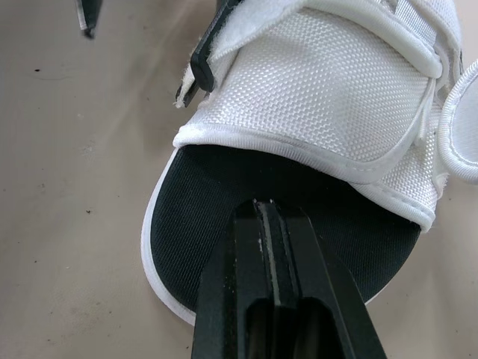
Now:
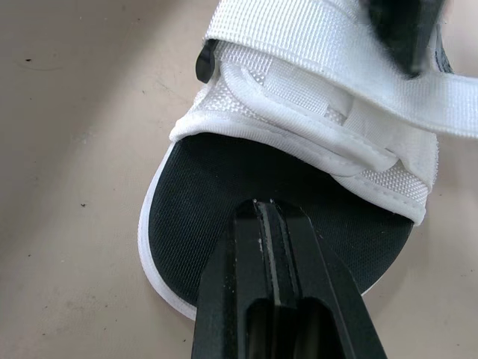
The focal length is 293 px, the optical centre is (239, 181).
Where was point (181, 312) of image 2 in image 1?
[183, 318]
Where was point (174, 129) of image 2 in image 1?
[177, 135]
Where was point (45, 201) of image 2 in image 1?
[52, 208]
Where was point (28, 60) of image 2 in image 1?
[36, 70]
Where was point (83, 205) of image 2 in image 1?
[88, 211]
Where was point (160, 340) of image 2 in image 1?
[163, 347]
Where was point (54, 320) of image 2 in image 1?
[59, 326]
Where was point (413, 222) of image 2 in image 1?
[420, 229]
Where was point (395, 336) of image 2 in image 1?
[402, 347]
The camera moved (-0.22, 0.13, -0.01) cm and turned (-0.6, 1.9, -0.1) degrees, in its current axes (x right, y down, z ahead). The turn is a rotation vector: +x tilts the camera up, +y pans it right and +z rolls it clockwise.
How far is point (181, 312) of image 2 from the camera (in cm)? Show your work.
In image 1: (183, 318)
Lens distortion: small
Corrected for the turn = (183, 318) rotated by (0.6, -1.9, 0.1) degrees = (173, 315)
Disparity in x = 173 − 181 = -8 px, too small to triangulate
Estimated depth ≈ 8.6 cm
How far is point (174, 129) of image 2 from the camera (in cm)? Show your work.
In image 1: (177, 135)
Lens distortion: small
Corrected for the turn = (177, 135) rotated by (0.6, -1.9, 0.1) degrees = (167, 131)
Disparity in x = 167 − 174 = -7 px, too small to triangulate
Estimated depth ≈ 9.9 cm
